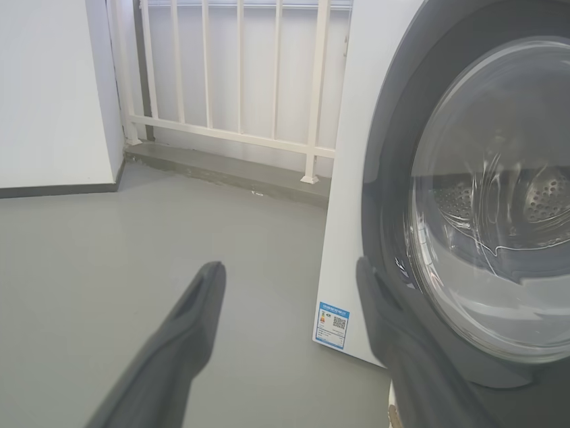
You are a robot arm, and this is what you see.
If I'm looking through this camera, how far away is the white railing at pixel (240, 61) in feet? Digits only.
5.1

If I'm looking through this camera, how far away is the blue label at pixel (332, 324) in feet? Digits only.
2.2

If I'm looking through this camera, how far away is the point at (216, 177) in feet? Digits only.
5.7

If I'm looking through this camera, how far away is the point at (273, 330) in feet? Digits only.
2.6

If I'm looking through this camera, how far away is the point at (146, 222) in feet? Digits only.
4.2

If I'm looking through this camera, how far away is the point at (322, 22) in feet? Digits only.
4.3

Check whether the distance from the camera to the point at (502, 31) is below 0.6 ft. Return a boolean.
False

